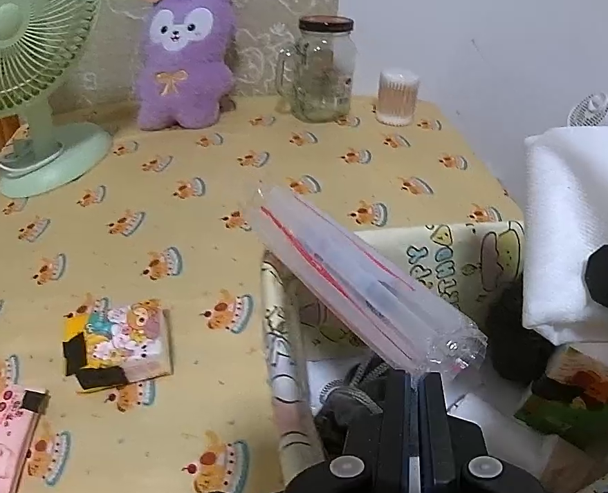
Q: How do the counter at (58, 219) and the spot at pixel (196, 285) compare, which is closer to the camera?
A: The spot at pixel (196, 285).
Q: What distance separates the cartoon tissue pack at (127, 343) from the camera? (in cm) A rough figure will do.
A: Approx. 25 centimeters.
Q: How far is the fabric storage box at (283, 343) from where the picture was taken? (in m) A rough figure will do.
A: Approx. 0.15 meters.
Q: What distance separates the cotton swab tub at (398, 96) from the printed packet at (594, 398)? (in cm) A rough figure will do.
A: Approx. 47 centimeters.
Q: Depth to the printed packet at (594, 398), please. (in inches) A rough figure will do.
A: Approx. 7 inches.
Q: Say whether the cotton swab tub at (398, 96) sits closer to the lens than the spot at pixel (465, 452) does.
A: No.
